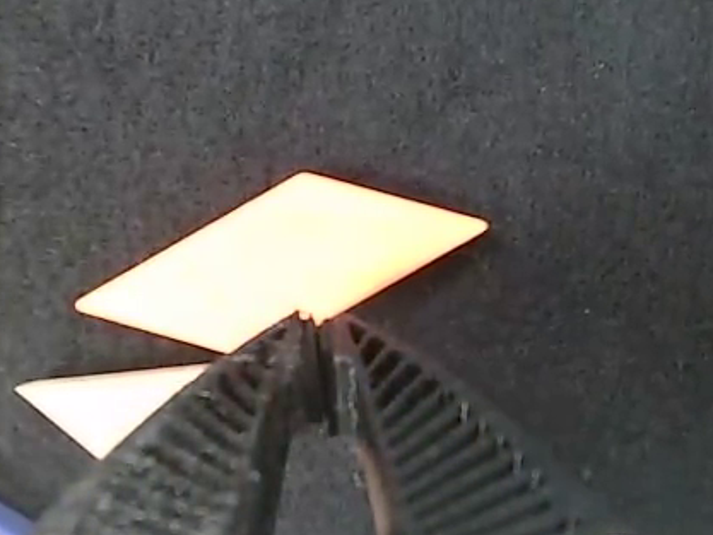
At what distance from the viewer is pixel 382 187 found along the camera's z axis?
14.7 cm

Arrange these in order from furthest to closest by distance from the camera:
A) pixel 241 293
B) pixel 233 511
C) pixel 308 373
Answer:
pixel 241 293 > pixel 308 373 > pixel 233 511

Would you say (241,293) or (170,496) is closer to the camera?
(170,496)

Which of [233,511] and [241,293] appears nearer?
[233,511]

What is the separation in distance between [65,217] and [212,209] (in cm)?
2.8

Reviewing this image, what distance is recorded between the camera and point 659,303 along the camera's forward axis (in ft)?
0.475

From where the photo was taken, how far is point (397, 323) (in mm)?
148

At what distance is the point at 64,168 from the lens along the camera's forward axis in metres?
0.150

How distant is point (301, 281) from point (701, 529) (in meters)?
0.088

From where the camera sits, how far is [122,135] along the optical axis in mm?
149

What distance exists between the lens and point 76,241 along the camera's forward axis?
151 mm

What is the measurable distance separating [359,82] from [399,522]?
0.281 feet

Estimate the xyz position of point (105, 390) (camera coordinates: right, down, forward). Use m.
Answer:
(-0.047, 0.023, 0.148)

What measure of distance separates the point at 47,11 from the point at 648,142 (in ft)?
0.383

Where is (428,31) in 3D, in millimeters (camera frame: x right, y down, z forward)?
(14, -45, 145)

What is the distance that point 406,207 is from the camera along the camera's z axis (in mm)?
141

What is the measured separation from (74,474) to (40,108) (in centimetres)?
7.0

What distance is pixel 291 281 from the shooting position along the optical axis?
0.469 feet

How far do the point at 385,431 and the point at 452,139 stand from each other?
6.4 centimetres

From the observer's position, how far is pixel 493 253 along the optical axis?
0.479 feet

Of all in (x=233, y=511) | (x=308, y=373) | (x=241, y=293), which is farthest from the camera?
(x=241, y=293)

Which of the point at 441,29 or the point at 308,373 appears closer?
the point at 308,373

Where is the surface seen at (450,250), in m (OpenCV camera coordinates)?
(0.018, -0.003, 0.144)
